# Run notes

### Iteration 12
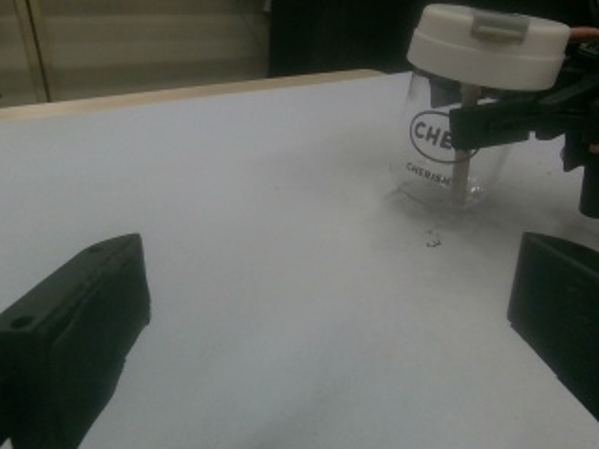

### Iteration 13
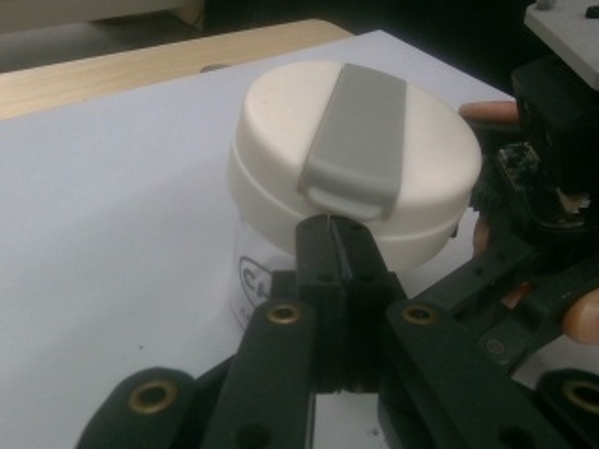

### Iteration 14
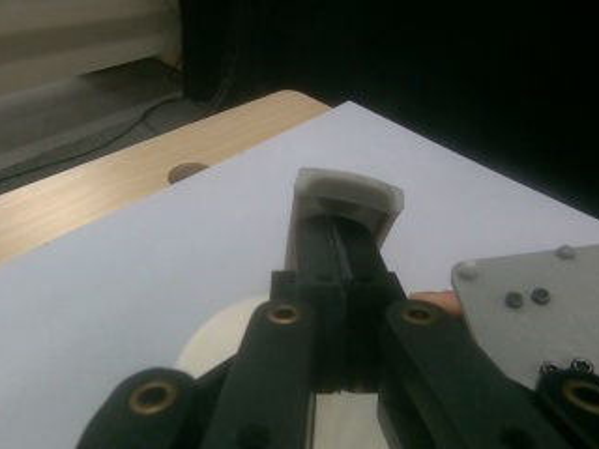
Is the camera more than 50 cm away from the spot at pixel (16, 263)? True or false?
False.
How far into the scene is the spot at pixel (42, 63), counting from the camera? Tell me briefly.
126.4 cm or so.
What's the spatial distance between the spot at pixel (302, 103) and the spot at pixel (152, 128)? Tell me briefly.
The distance is about 119.8 cm.
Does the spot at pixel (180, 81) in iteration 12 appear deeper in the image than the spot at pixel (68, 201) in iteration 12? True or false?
True.
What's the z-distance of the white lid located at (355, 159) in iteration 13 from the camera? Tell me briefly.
Maybe 11.0 cm.
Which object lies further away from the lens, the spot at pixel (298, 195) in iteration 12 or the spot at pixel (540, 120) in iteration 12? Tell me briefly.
I'd go with the spot at pixel (298, 195) in iteration 12.
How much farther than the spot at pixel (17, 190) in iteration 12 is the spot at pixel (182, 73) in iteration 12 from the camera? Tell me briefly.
Around 135.7 cm deeper.
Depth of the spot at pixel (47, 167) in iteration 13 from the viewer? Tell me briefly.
Depth: 24.8 cm.
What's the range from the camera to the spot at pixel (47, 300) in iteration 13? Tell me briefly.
Depth: 18.9 cm.
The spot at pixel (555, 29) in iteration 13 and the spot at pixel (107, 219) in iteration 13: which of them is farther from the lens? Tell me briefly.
That would be the spot at pixel (107, 219) in iteration 13.
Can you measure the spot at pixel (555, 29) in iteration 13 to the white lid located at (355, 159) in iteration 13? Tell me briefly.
Just about 7.0 cm.
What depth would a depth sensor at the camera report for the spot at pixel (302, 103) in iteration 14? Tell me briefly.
Close to 56.7 cm.
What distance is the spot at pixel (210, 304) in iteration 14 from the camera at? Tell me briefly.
Its depth is about 28.2 cm.
